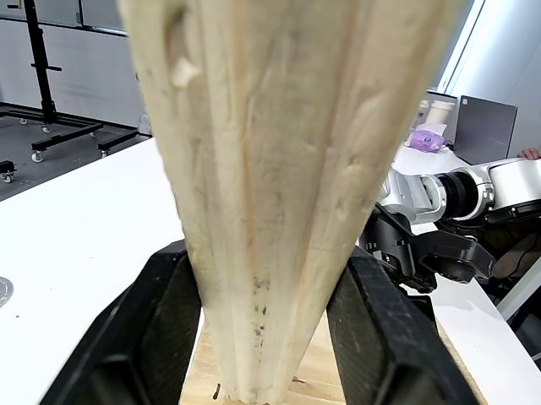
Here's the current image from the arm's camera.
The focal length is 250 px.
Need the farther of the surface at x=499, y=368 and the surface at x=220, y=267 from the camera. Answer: The surface at x=499, y=368
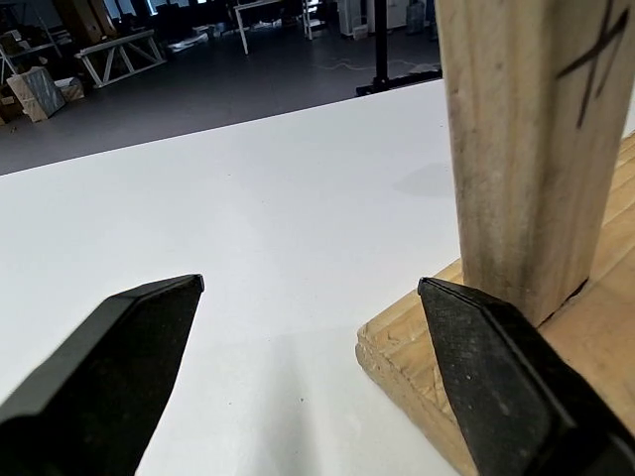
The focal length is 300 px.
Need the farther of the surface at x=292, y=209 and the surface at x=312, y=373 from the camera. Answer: The surface at x=292, y=209
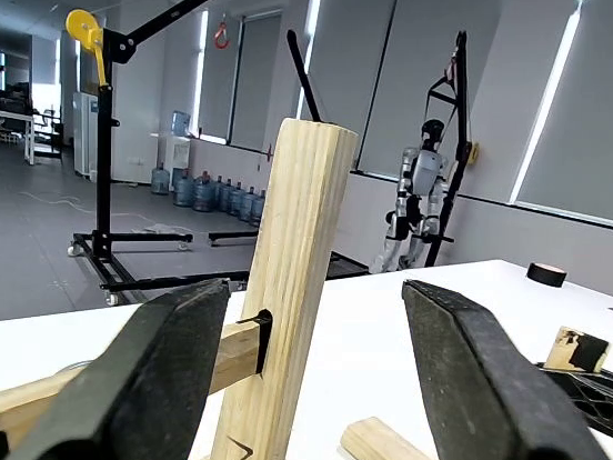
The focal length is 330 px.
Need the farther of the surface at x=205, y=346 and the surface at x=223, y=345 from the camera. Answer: The surface at x=223, y=345
